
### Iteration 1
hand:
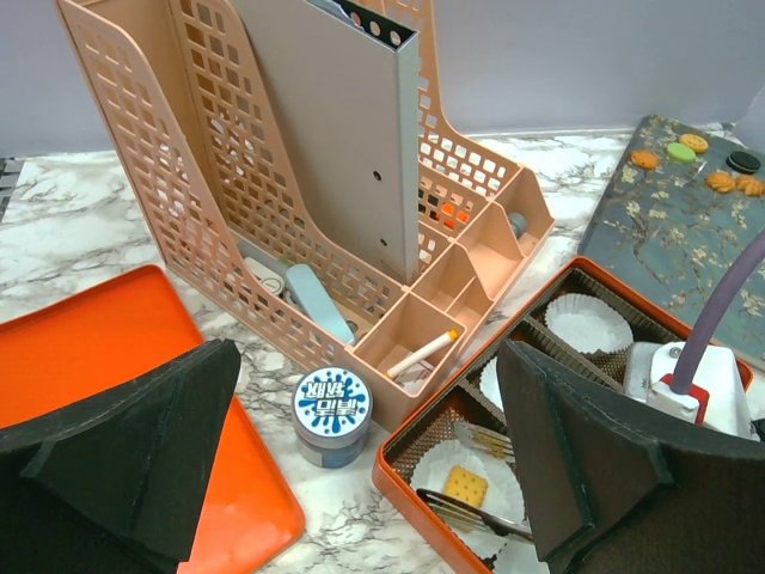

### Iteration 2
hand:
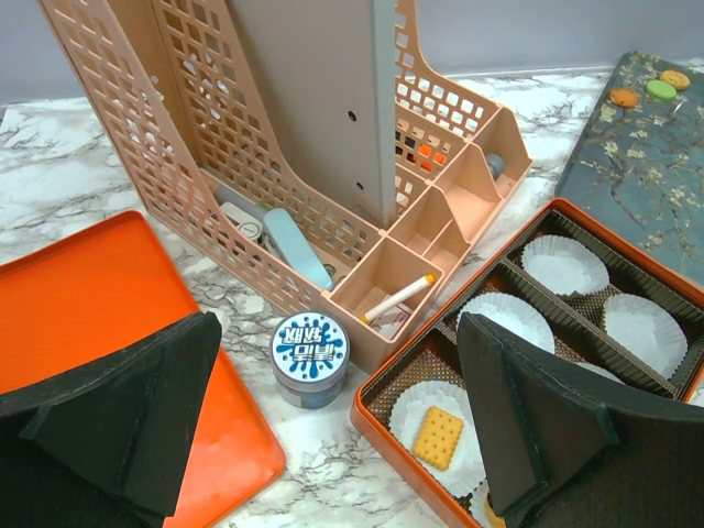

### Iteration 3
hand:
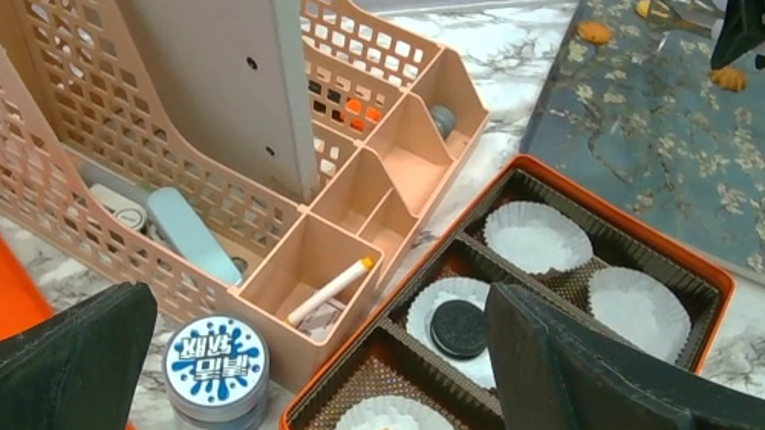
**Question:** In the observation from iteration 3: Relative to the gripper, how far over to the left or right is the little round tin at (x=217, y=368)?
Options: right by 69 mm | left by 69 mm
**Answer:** left by 69 mm

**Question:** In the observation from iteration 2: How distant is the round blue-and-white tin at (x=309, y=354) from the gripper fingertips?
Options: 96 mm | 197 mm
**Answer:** 197 mm

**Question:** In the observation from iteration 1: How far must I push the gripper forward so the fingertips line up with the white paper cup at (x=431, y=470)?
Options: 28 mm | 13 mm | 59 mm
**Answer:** 59 mm

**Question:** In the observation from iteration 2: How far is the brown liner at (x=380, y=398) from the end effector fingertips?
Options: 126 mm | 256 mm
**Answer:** 256 mm

